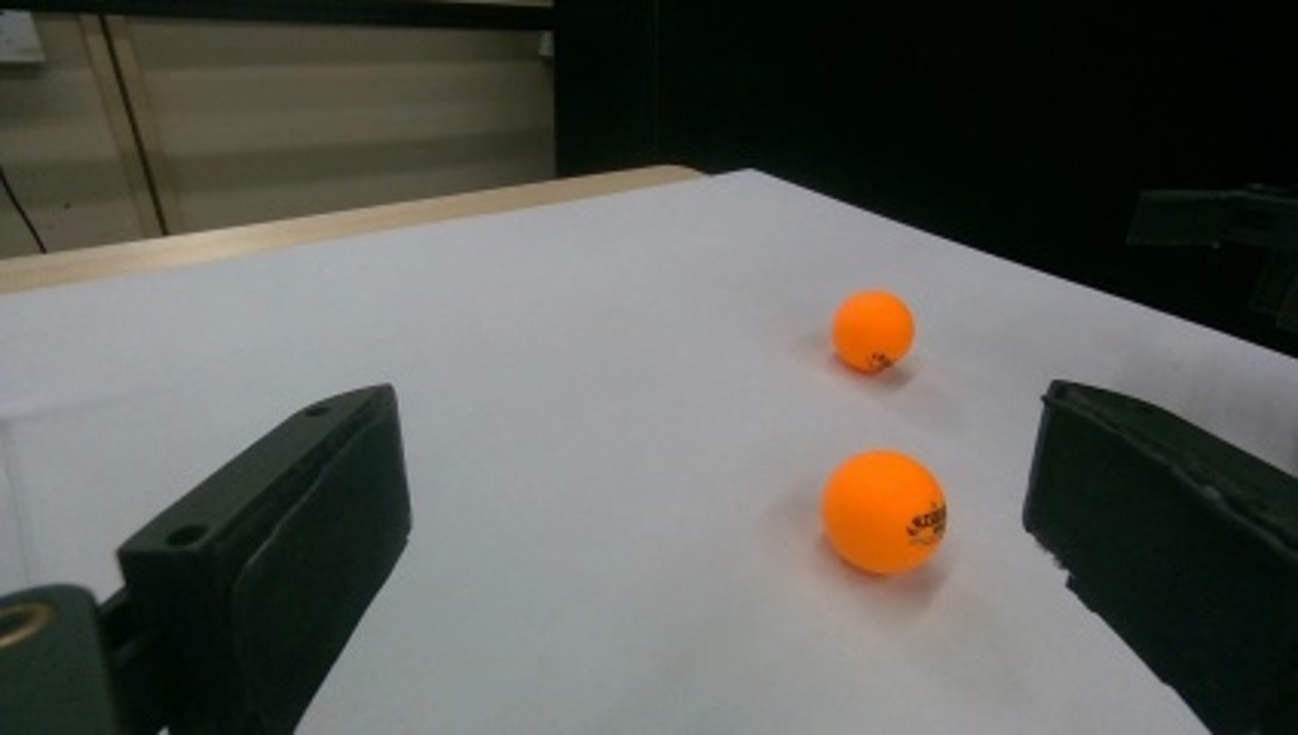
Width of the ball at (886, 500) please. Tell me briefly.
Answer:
Around 3.6 centimetres, I'd say.
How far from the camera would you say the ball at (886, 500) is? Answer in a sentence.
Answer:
The ball at (886, 500) sits about 20.3 centimetres away.
